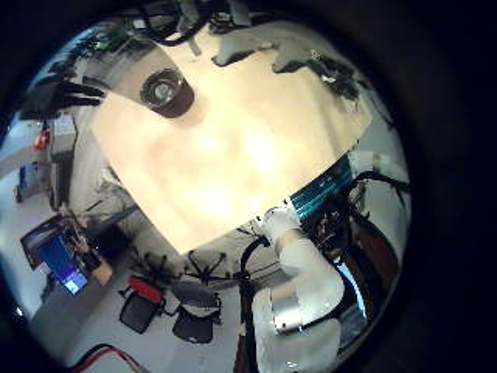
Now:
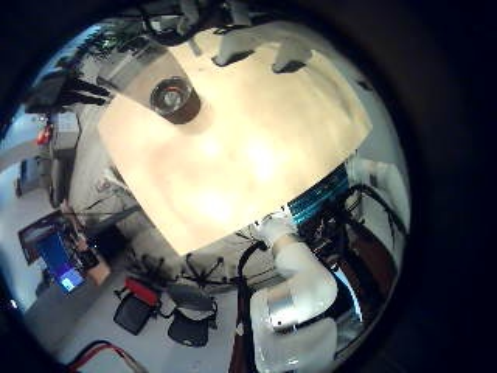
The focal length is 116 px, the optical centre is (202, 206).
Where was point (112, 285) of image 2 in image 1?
[116, 285]
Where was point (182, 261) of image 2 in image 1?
[184, 258]
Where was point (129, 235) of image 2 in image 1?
[131, 234]
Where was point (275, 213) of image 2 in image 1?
[277, 207]
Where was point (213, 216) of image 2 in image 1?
[213, 213]
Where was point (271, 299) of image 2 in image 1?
[274, 299]
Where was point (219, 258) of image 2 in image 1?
[222, 254]
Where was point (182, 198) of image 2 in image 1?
[180, 195]
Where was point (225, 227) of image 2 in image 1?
[226, 223]
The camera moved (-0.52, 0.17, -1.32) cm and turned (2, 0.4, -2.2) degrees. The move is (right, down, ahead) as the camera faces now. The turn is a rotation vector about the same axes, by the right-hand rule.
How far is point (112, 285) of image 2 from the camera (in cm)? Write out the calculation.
Same point in image 1: (116, 285)
Lens distortion: too large to triangulate
Estimated depth ≈ 137.6 cm
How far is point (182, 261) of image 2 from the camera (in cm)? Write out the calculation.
Same point in image 1: (184, 258)
Lens distortion: small
Corrected for the turn = (184, 258) rotated by (-2, -0.4, 2.2) degrees = (181, 262)
Parallax in x = 181 − 182 = -1 px, too small to triangulate
Estimated depth ≈ 149.2 cm
